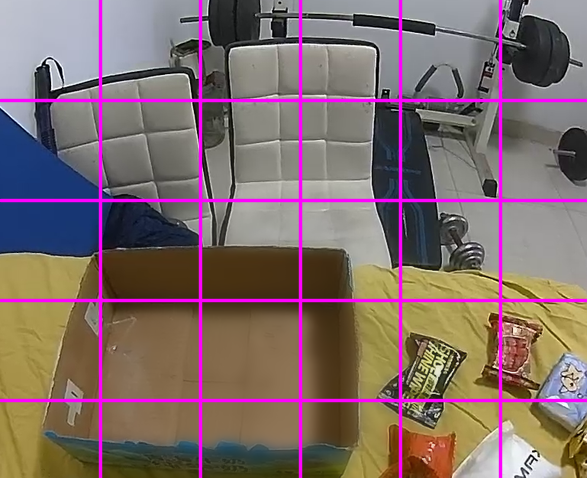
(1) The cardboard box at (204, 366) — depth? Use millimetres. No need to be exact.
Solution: Measured from the camera, the cardboard box at (204, 366) is 584 mm away.
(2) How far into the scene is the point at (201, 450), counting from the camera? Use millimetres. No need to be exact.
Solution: The range from the camera to the point at (201, 450) is 412 mm.
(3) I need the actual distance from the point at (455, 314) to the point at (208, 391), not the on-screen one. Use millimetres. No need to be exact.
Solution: The point at (208, 391) lies at a distance from the point at (455, 314) of about 372 mm.
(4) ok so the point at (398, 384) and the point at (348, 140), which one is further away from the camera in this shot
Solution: Of the point at (398, 384) and the point at (348, 140), the camera is farther from the point at (348, 140).
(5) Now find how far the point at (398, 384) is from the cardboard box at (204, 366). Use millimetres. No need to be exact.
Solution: The segment joining the cardboard box at (204, 366) and the point at (398, 384) has a length of 257 mm.
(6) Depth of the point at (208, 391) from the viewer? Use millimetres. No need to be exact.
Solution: As far as I can tell, the point at (208, 391) is 561 mm from the camera.
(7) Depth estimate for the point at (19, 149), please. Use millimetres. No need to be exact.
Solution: The estimated depth of the point at (19, 149) from the camera is 871 mm.
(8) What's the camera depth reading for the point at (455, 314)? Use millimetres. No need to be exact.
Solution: From the viewpoint of this photo, the point at (455, 314) is 658 mm away.
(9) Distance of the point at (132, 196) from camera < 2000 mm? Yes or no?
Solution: Yes.
